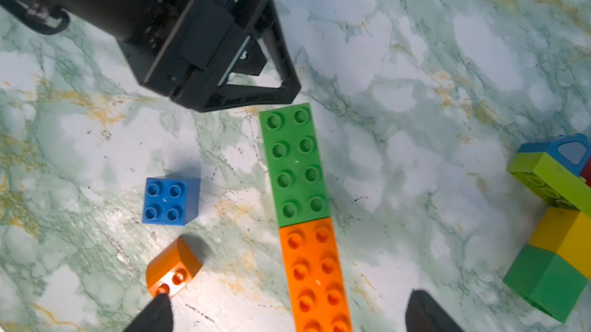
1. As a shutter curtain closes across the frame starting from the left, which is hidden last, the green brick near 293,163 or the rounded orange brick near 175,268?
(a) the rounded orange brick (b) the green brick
(b)
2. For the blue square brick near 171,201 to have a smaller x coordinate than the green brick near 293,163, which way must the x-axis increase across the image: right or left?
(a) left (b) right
(b)
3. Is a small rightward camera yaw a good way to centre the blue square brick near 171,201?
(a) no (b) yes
(a)
